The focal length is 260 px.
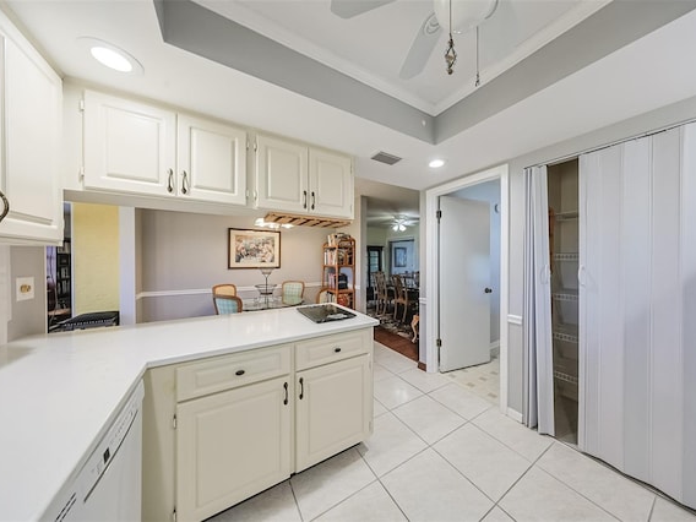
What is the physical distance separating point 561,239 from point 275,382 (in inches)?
109

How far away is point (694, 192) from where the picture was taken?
124cm

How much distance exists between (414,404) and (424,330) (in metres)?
0.94

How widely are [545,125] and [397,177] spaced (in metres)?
1.30

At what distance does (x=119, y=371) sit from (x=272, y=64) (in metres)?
1.49

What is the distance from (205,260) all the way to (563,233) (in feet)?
15.5

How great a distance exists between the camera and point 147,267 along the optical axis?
3860mm

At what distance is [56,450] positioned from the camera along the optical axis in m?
0.62

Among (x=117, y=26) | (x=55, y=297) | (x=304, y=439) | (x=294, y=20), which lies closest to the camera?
(x=117, y=26)

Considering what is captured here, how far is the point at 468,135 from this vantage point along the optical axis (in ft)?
5.65

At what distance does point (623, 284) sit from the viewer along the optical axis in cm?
149

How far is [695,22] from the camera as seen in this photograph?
34.1 inches

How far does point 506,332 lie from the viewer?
216cm

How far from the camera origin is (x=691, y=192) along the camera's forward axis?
1242mm

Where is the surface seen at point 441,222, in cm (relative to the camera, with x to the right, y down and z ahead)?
(109, -44, 288)

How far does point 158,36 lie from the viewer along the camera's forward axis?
3.45 ft

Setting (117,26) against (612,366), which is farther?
(612,366)

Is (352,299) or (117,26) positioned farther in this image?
(352,299)

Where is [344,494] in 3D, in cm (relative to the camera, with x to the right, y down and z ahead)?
(-1, 130, 144)

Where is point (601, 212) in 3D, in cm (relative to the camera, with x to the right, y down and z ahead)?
(164, -31, 158)

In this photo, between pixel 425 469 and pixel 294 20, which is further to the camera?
pixel 425 469

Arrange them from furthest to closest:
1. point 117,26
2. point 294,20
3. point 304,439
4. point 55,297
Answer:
point 55,297
point 304,439
point 294,20
point 117,26

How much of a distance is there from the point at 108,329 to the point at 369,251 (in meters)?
7.65
